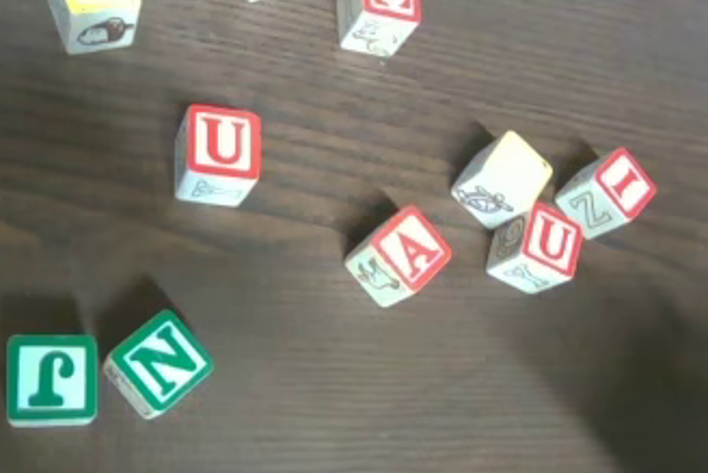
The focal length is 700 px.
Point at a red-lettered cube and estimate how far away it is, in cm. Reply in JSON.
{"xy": [219, 147], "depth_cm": 28.4}
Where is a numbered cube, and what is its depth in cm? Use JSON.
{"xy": [50, 361], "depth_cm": 24.7}
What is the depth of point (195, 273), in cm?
30.2
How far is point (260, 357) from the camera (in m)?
0.305
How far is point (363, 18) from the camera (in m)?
0.327
